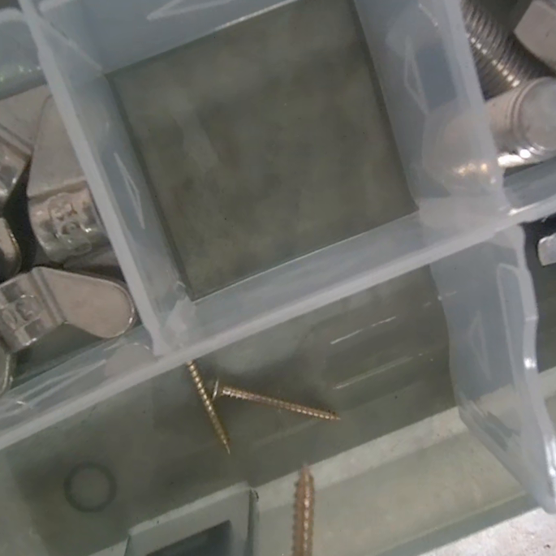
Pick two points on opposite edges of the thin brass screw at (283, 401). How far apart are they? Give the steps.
Real size ≈ 3.8 cm
Edges: (211, 388), (332, 411)
Apparent size = √((332 - 211)² + (411 - 388)²) = 123 px
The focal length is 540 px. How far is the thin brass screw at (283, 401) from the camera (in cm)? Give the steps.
Distance from the camera = focal length × real size / apparent size = 540 × 3.8 / 123 = 16.7 cm
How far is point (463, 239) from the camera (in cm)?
10.8
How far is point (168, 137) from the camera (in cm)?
15.3
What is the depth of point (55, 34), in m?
0.103
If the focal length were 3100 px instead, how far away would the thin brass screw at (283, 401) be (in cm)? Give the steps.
Distance from the camera = focal length × real size / apparent size = 3100 × 3.8 / 123 = 95.8 cm
